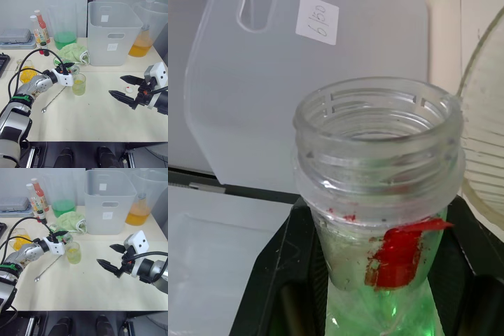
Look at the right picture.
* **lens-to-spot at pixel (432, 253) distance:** 66 mm
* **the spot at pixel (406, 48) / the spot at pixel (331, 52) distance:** 96 mm
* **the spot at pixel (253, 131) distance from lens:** 259 mm
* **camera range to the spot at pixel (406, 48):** 311 mm
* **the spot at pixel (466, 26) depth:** 275 mm
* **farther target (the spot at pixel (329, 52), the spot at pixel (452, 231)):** the spot at pixel (329, 52)
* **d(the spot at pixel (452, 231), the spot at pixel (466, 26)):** 287 mm
